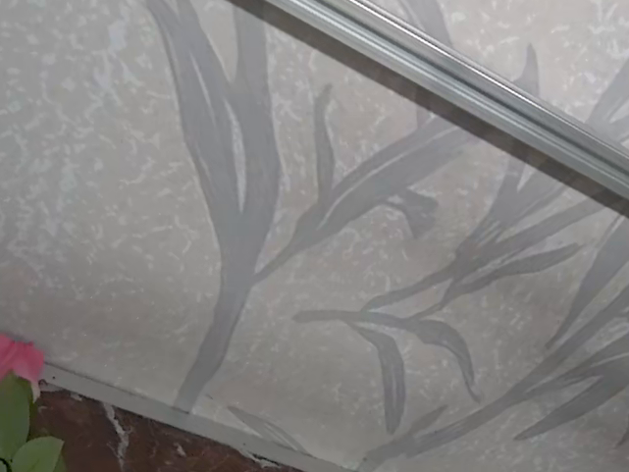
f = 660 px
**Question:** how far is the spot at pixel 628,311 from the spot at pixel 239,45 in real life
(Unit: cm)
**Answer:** 43.8

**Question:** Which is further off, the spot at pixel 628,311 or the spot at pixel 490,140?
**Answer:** spot at pixel 628,311

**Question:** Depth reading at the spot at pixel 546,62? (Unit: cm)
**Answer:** 51.2

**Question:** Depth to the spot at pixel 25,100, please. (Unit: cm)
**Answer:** 51.6

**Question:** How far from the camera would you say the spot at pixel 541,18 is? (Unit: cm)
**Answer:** 49.5

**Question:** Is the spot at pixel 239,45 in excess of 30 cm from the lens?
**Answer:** yep

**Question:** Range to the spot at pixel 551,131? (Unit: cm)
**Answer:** 50.1

